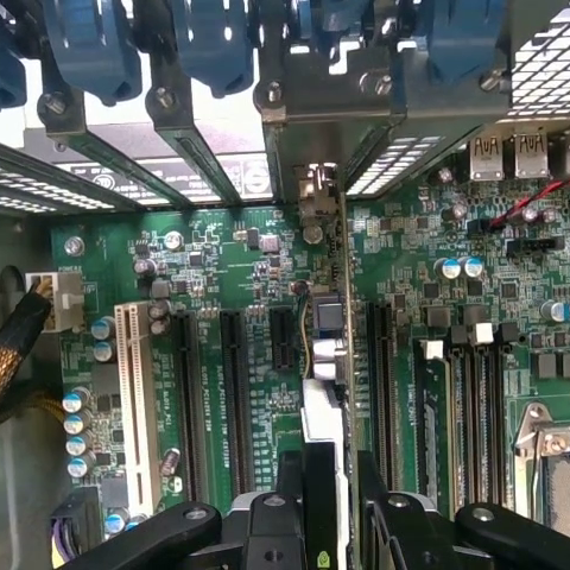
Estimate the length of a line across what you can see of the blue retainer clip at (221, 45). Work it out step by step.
Actual size: about 1.2 cm
Opposite edges: (179, 51), (252, 42)
Size in pixels = sqrt((252 - 179)^2 + (51 - 42)^2) = 74 px
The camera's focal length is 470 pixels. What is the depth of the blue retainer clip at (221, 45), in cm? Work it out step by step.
Depth = focal length * actual size / size in pixels = 470 * 1.2 / 74 = 7.6 cm
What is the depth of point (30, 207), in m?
0.166
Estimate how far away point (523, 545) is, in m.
0.082
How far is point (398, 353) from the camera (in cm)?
20.1
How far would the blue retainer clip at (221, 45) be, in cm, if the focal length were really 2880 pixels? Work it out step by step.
Depth = focal length * actual size / size in pixels = 2880 * 1.2 / 74 = 46.7 cm
